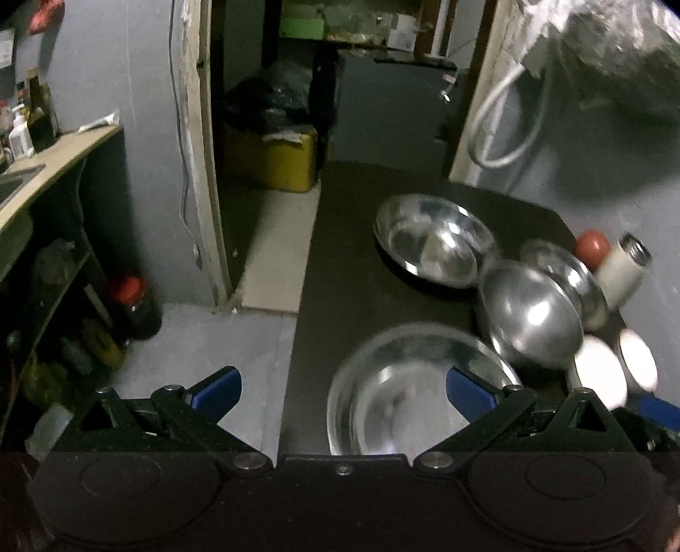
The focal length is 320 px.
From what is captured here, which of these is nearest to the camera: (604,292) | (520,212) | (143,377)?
(604,292)

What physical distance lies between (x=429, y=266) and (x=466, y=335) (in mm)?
116

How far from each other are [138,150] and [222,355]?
72.9 cm

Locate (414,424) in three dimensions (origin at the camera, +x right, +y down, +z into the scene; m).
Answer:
(0.051, 0.100, 0.218)

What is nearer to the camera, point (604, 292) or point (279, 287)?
point (604, 292)

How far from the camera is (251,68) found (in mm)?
1401

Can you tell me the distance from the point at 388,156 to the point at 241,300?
2.577 feet

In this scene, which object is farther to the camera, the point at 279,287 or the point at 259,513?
the point at 279,287

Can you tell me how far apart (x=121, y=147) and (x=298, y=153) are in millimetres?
1003

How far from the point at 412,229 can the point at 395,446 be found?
0.269 m

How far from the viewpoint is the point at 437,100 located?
89.2 cm

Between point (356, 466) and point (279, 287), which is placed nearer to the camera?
point (356, 466)

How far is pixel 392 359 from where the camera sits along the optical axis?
9.64 inches

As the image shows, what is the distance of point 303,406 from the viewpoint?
22.9 centimetres

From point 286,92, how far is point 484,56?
3.691 ft

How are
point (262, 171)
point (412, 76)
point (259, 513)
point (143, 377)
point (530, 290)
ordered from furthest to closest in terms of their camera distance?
1. point (262, 171)
2. point (143, 377)
3. point (412, 76)
4. point (530, 290)
5. point (259, 513)

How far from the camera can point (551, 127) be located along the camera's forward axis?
537 millimetres

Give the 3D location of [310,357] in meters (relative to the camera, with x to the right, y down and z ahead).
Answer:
(-0.029, 0.056, 0.259)

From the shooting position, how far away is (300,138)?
146.0cm

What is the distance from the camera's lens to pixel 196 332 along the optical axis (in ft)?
3.570

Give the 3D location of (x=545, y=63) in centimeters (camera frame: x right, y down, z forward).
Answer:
(36.9, -41.9, 38.2)

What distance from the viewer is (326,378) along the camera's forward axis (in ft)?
0.813

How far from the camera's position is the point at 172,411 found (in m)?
0.076
